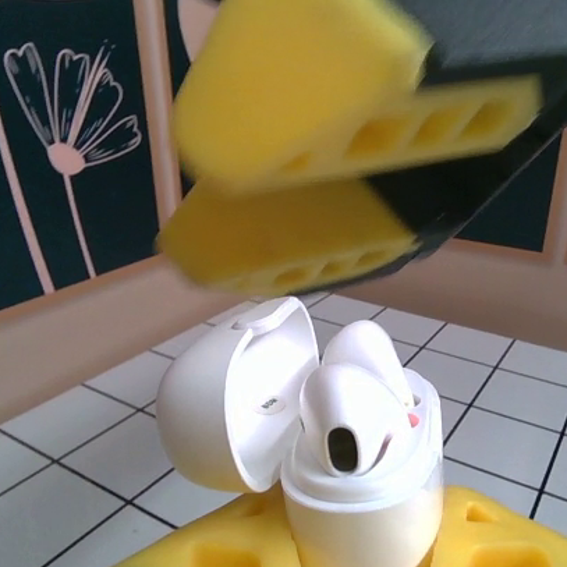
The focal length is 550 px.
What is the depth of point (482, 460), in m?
0.529
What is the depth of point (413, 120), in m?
0.086
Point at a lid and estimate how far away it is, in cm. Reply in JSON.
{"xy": [230, 393], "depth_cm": 6.9}
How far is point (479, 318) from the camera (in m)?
0.848
